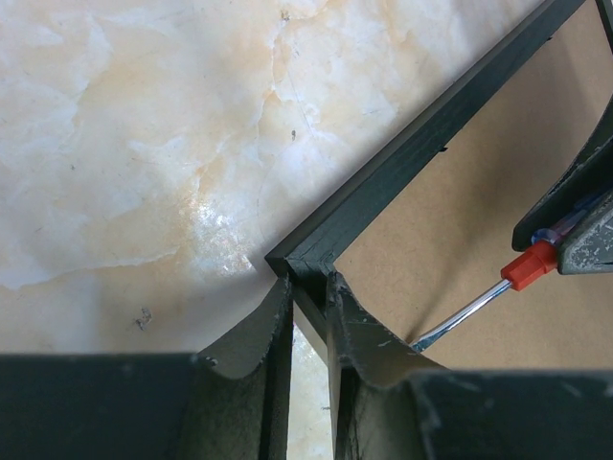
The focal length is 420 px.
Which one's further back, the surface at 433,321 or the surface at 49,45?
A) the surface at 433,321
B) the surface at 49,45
A
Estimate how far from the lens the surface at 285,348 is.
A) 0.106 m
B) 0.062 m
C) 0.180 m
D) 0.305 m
A
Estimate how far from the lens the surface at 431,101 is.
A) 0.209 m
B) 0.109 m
A
